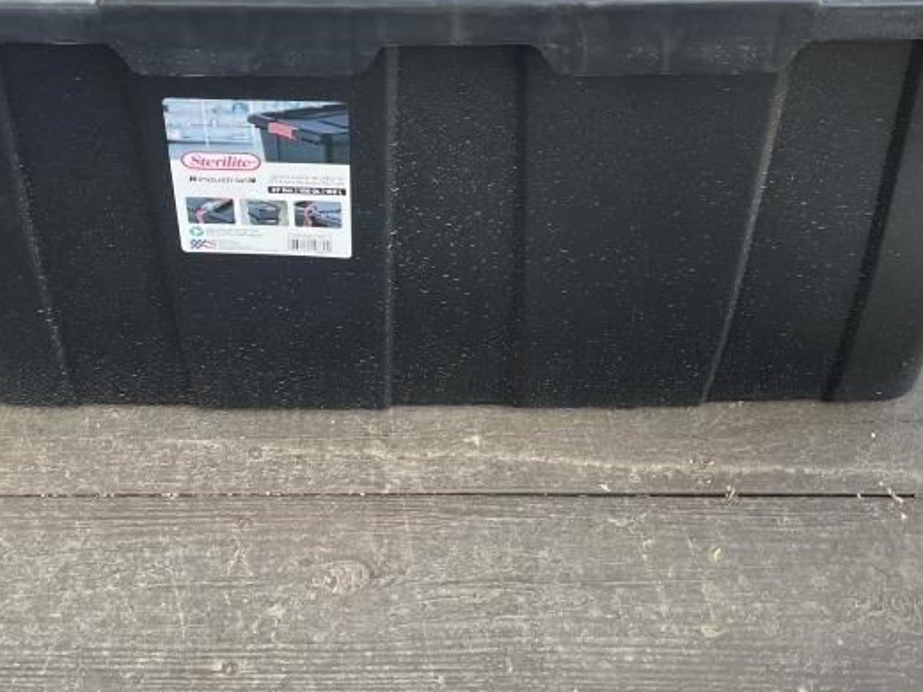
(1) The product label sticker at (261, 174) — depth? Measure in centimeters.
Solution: 103.7 cm
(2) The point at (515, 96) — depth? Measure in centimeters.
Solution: 101.1 cm
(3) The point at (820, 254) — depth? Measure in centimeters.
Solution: 108.1 cm
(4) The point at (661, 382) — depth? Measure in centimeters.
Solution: 113.5 cm
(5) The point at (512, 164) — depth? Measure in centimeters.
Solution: 103.7 cm
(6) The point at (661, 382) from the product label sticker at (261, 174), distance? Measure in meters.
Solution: 0.278 m
